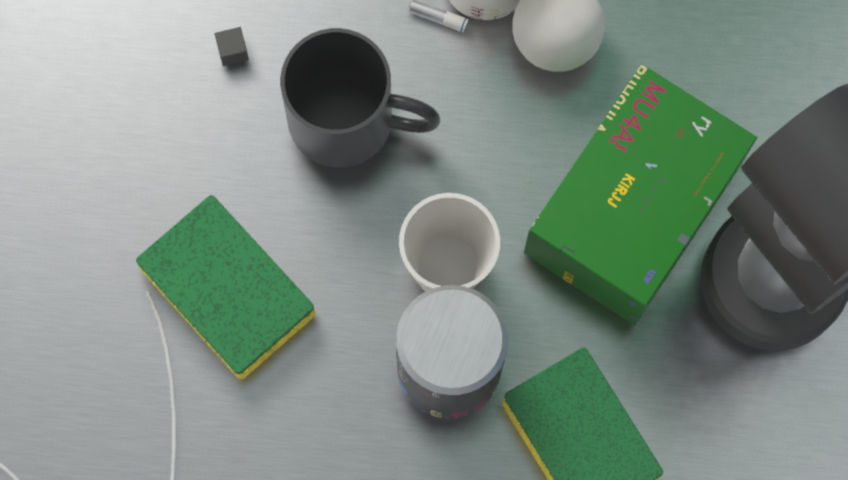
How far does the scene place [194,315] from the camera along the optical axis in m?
1.446

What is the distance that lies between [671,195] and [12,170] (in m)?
0.476

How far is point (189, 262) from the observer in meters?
1.455

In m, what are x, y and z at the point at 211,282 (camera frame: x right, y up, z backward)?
(-0.150, -0.030, -1.452)

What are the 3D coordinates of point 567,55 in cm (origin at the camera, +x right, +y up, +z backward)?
(10.2, 13.2, -146.9)

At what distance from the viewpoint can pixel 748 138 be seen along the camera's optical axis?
4.709ft

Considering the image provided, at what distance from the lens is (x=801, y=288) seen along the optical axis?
129.8 centimetres

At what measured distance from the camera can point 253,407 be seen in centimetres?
145.8

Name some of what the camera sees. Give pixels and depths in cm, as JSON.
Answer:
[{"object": "sponge", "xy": [226, 286], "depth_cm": 145.1}, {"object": "can", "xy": [450, 350], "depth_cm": 135.7}]

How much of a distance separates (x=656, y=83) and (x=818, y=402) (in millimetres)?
254

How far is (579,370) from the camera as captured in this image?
143.1cm

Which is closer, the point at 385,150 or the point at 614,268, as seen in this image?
the point at 614,268

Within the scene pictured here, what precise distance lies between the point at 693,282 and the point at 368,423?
25.5cm

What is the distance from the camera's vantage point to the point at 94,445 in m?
1.451

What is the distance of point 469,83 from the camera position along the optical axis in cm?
151.6

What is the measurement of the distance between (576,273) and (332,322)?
178mm
